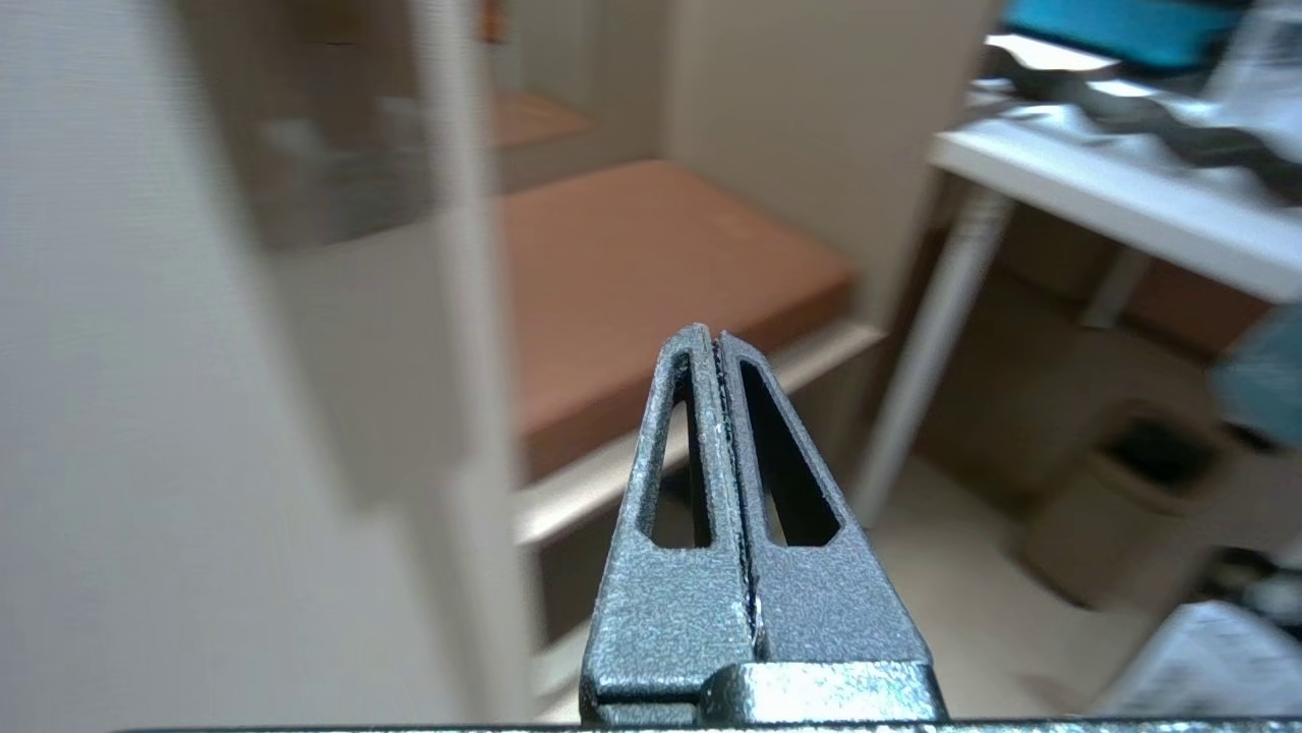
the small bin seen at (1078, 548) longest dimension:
33.6 centimeters
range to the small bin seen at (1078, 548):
106.4 centimeters
